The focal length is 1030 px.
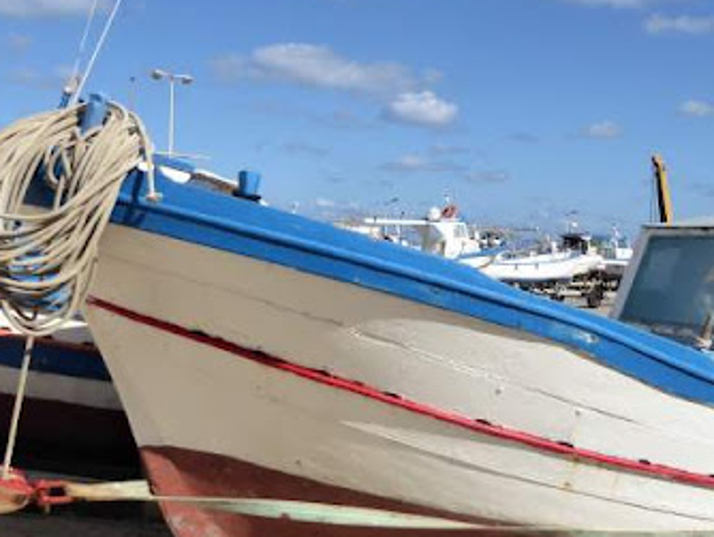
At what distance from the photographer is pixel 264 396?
5052 mm

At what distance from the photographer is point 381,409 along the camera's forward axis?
16.0 ft

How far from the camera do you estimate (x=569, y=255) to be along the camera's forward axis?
4831 cm

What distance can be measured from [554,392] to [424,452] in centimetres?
69

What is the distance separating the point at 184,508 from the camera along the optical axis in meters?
5.41

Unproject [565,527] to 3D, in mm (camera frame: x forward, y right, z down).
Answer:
(5030, 1024, 1273)

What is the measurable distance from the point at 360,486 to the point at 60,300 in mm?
1794

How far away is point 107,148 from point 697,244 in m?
3.93

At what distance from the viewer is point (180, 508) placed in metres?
5.41

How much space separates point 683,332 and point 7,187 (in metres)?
4.15

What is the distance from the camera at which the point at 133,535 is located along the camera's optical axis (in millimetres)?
7163

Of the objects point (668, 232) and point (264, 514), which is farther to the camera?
point (668, 232)

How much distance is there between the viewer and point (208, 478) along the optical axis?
5378mm

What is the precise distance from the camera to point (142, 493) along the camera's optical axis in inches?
218

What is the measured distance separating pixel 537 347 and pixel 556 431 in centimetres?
44

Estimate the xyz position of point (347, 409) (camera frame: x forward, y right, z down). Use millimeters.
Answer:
(4923, -40, 665)

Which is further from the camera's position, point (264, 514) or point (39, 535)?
point (39, 535)

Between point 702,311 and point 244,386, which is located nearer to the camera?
point 244,386

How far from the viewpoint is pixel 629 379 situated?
15.7ft

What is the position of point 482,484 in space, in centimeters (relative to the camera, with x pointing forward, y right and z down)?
(496, 60, 104)

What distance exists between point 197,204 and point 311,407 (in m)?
1.09
